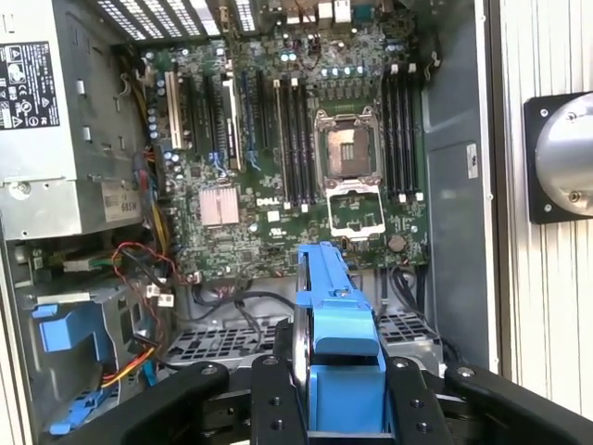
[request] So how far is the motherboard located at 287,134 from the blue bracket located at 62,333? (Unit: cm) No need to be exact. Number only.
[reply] 31
